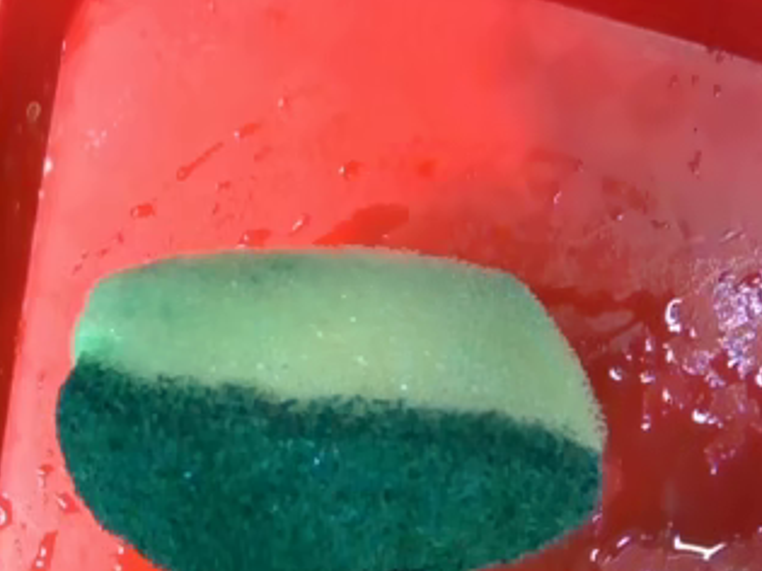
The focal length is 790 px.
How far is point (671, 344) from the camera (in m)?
0.181
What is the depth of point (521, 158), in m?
0.165
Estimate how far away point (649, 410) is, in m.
0.186
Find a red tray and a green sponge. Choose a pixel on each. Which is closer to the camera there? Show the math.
Red tray: at (564, 95), depth ≈ 16.1 cm
Green sponge: at (332, 429), depth ≈ 7.1 cm
Comparison: 7.1 < 16.1
Closer to the camera: green sponge
